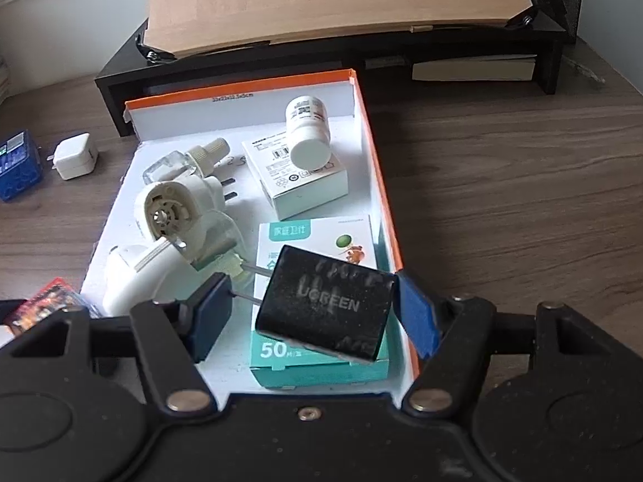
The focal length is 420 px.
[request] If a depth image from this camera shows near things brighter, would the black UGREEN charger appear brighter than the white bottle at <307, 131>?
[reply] Yes.
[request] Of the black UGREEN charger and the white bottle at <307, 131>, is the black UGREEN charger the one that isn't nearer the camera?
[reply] No.
